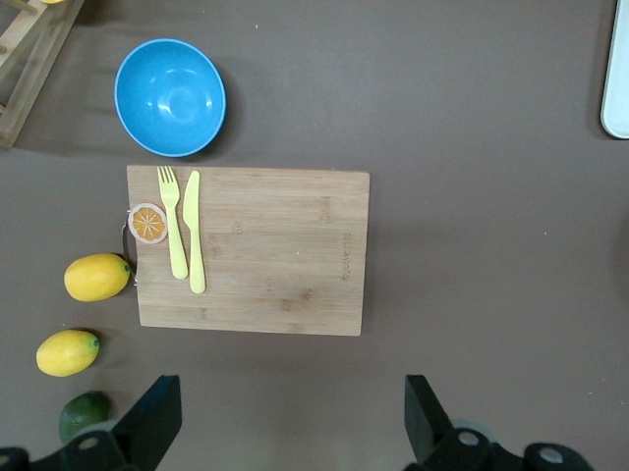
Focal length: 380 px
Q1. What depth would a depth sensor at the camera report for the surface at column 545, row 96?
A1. 0.487 m.

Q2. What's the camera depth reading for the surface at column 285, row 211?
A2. 0.527 m.

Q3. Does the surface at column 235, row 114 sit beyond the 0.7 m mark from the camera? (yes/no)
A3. No.

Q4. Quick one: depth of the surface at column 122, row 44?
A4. 0.491 m.

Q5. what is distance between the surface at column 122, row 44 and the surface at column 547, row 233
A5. 0.627 m.

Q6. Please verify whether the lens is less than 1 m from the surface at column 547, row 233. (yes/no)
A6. Yes.

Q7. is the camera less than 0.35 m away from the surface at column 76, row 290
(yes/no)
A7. No.

